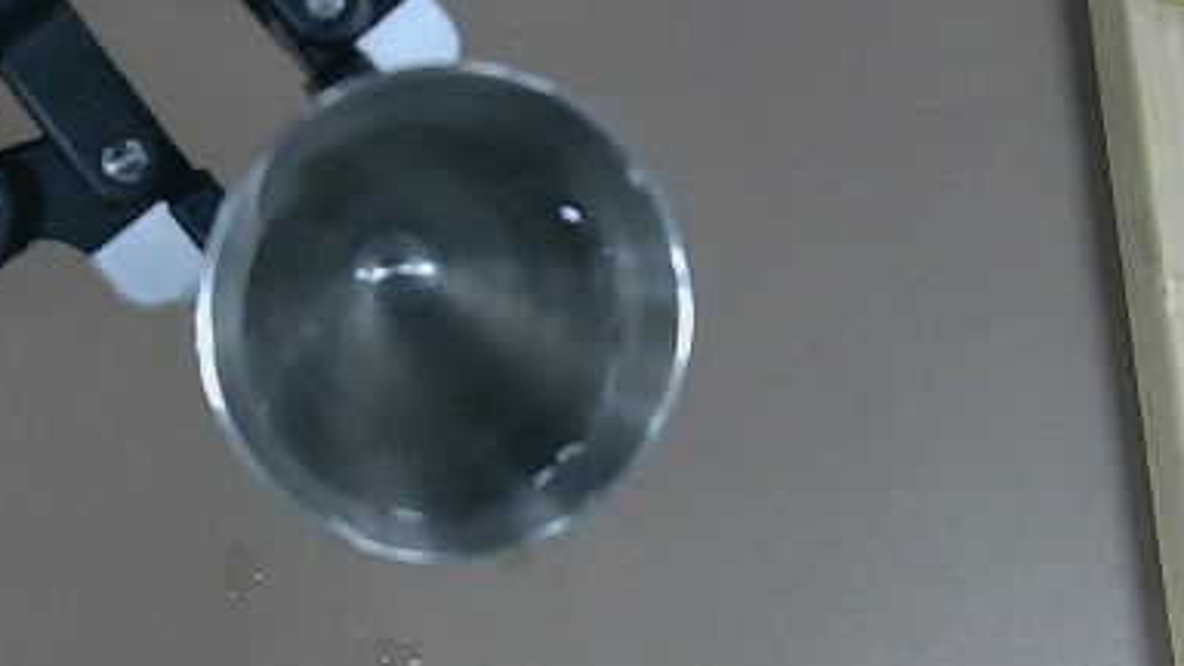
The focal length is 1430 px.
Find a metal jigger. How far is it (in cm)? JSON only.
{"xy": [442, 309], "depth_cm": 16.2}
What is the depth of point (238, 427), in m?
0.131
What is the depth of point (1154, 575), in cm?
42.8
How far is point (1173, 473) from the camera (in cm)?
41.7
